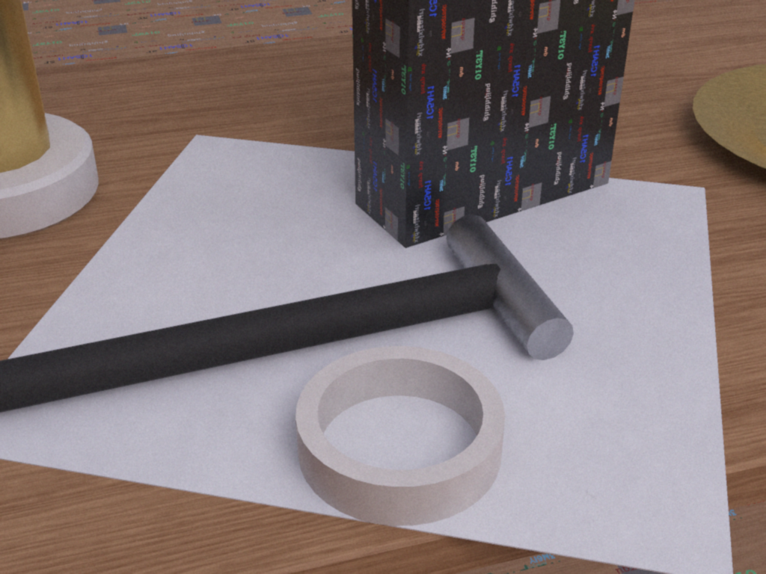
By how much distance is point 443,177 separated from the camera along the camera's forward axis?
1.997ft

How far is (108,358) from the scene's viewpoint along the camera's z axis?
1.634ft

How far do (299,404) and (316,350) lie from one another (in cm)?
7.5

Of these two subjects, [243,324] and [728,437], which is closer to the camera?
[728,437]

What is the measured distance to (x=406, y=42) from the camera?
0.548 meters

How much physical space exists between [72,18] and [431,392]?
2.885m

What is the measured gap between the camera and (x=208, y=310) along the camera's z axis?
0.570 meters

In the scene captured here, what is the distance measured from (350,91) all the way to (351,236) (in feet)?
0.728

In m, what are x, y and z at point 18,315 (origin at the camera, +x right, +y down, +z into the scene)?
(-0.204, 0.016, 0.567)

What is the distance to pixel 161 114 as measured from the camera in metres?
0.781

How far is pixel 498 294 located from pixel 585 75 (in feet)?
0.549

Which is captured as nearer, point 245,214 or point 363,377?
point 363,377

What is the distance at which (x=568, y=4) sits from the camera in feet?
1.940

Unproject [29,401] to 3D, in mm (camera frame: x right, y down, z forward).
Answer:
(-171, 56, 492)

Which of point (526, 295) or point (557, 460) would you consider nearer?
point (557, 460)

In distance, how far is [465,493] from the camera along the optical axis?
1.446 ft

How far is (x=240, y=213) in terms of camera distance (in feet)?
2.157
